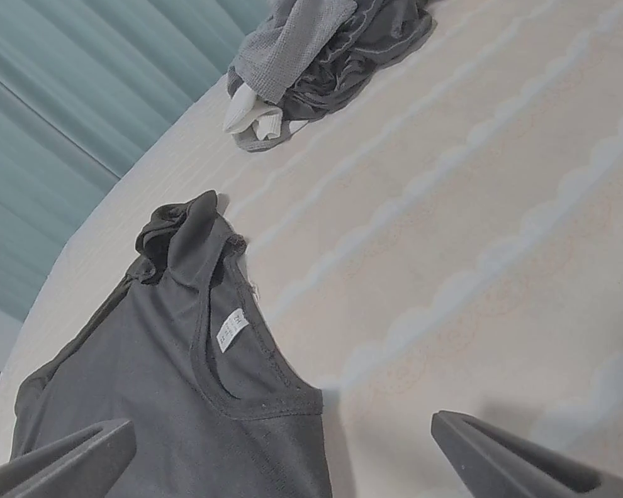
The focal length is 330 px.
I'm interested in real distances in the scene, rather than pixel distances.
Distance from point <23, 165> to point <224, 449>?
Around 202.0 centimetres
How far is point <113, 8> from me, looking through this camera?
Around 109.5 centimetres
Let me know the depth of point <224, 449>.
Around 16.7 centimetres
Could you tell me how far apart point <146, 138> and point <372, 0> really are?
Around 154.4 centimetres
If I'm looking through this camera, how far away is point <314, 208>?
Around 26.3 centimetres
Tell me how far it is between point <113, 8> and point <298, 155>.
Around 150.4 centimetres
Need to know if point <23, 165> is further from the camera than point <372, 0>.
Yep
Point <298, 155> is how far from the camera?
Around 33.5 centimetres
